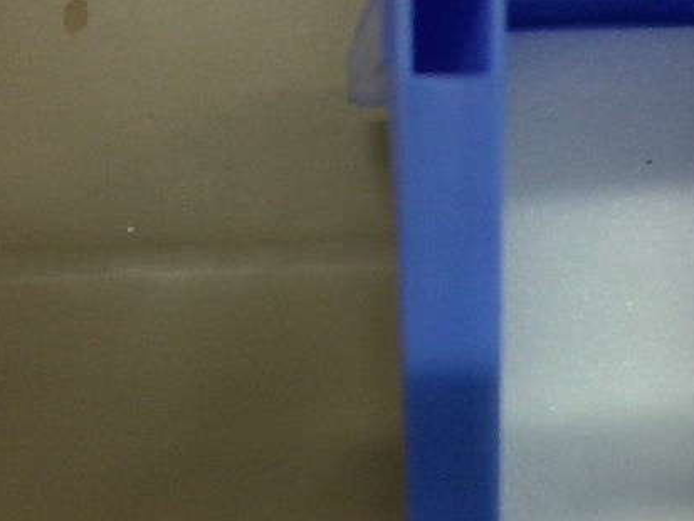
Operator: distance camera the spot at pixel (619, 348)
[inches] No need to be exact. Digits only.
Robot: 9
Operator: Could you estimate how far the spot at pixel (546, 348) is from the camera? [inches] No need to be exact. Digits only.
Robot: 9
Operator: What's the range from the camera to the spot at pixel (656, 479)? [inches] No need to be exact. Digits only.
Robot: 9
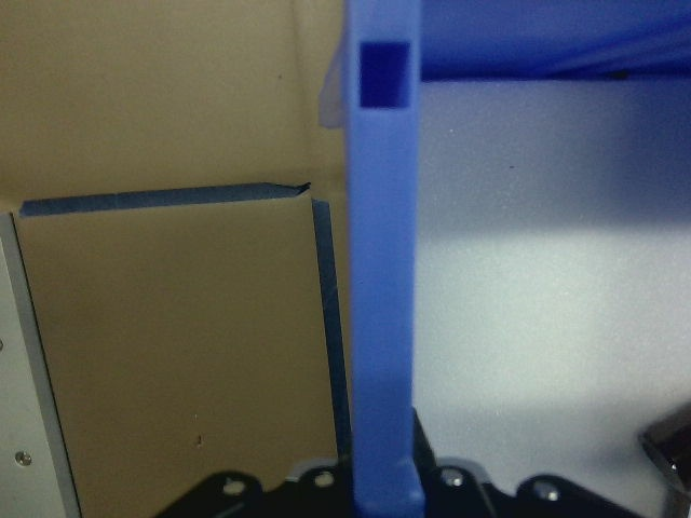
Operator: distance camera the spot at pixel (233, 263)
[inches] No need to be exact. Digits only.
Robot: 12
Operator: Could you estimate how far the spot at pixel (500, 282) is from the camera? [inches] No need to be exact. Digits only.
Robot: 9
Operator: What's the range from the camera to the spot at pixel (3, 324)? [inches] No need to be exact. Digits only.
Robot: 12
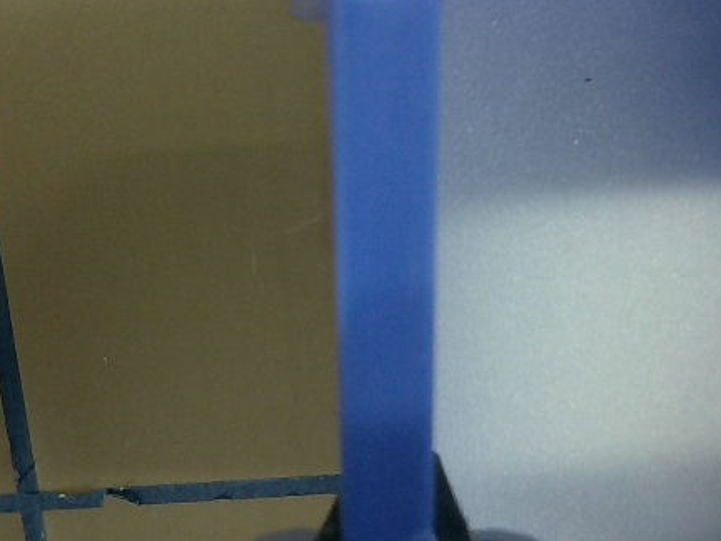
Operator: distance camera the spot at pixel (104, 187)
[inches] No need to be exact. Digits only.
Robot: 13
Operator: Could you estimate how far the spot at pixel (267, 159) is from the camera? [inches] No need to be exact. Digits only.
Robot: 13
Operator: What's the range from the camera to the spot at pixel (381, 106)? [inches] No need to be exact. Digits only.
Robot: 4
